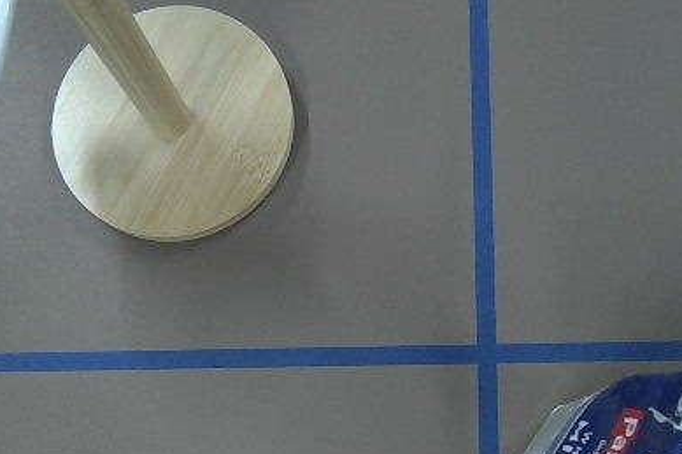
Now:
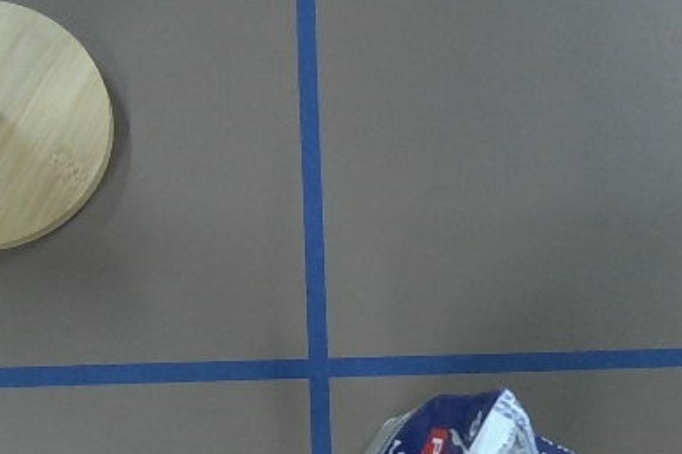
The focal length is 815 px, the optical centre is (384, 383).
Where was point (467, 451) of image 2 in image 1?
[677, 426]
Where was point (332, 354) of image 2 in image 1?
[500, 340]
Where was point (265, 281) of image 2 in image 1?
[436, 268]
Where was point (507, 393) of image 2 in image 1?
out of view
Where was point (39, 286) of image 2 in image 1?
[224, 274]
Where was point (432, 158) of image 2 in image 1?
[604, 143]
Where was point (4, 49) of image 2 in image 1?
[196, 52]
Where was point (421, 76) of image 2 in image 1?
[594, 60]
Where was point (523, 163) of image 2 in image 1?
out of view
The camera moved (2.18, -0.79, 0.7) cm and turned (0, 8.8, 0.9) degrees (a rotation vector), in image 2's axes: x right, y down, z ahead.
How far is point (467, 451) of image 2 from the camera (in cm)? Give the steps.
Match in image 1: (677, 426)
Lens distortion: small
Without the rotation = (677, 426) rotated by (0, -8.8, -0.9) degrees = (543, 421)
Shift in x = 543 − 467 = 76 px
Pixels from centre = 543 − 384 = 159 px
Depth = (focal length × move right − pixels from centre × move ahead) / shift = (815 × 2.18 − 159 × 0.7) / 76 = (1776.7 − 111.3) / 76 = 1665.4 / 76 = 21.9 cm
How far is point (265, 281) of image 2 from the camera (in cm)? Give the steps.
Match in image 1: (436, 268)
Lens distortion: small
Without the rotation = (436, 268) rotated by (0, -8.8, -0.9) degrees = (309, 268)
Shift in x = 309 − 265 = 44 px
Pixels from centre = 309 − 384 = -75 px
Depth = (focal length × move right − pixels from centre × move ahead) / shift = (815 × 2.18 − (-75) × 0.7) / 44 = (1776.7 − (-52.5)) / 44 = 1829.2 / 44 = 41.6 cm
